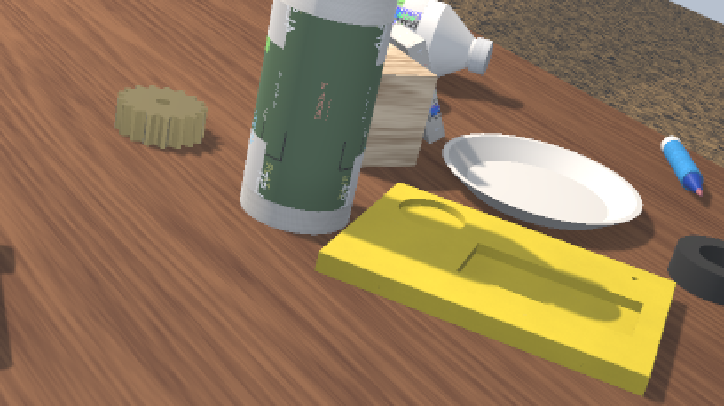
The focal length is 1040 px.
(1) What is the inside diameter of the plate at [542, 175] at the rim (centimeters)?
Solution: 13.6 centimetres.
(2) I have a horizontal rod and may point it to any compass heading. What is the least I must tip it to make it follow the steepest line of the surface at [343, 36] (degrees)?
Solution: 90 degrees.
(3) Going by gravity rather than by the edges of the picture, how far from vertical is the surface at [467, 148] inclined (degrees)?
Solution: 54 degrees.
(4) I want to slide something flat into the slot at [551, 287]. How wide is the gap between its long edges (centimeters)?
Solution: 4.5 centimetres.
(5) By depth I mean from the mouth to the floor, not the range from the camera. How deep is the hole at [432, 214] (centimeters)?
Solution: 0.5 centimetres.
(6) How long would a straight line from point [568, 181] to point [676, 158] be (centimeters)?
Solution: 12.5 centimetres.
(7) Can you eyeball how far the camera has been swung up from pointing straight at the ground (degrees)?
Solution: 66 degrees.
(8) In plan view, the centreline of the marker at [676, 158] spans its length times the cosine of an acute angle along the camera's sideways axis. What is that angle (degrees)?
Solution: 87 degrees.
